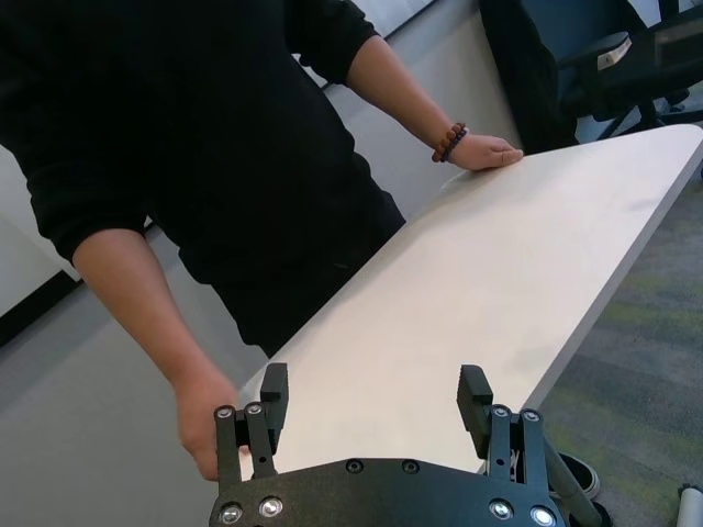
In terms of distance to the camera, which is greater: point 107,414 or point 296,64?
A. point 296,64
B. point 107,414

B

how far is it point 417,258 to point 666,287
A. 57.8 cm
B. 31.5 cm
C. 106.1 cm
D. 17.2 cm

C

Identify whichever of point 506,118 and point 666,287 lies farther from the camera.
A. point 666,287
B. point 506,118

B

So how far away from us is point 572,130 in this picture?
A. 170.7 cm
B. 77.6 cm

A

